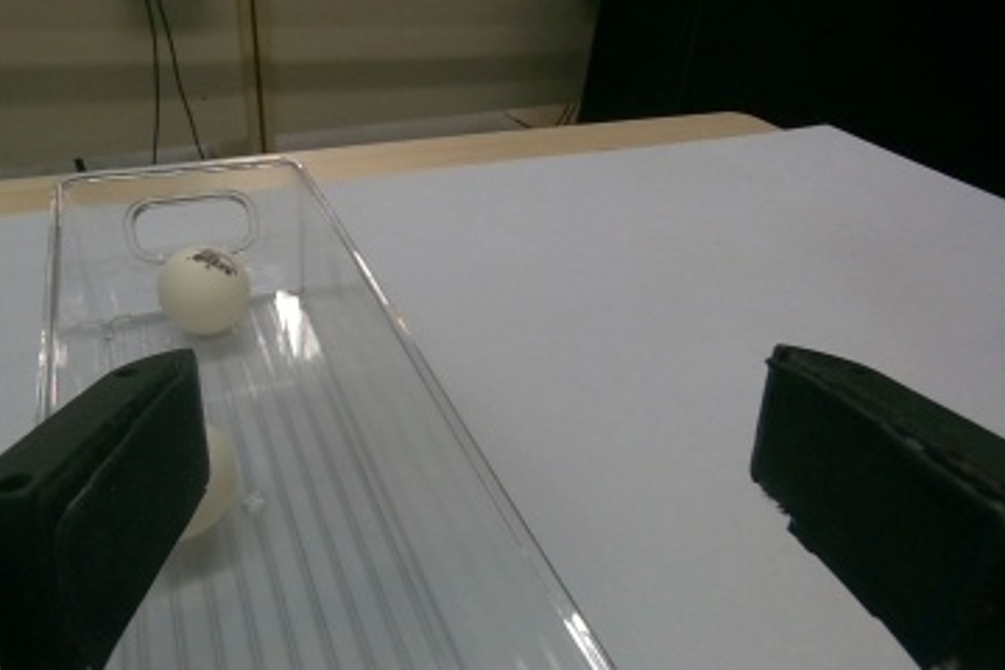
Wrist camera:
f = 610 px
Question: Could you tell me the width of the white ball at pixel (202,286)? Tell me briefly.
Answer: About 39mm.

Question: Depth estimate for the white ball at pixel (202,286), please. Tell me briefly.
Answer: 261mm or so.

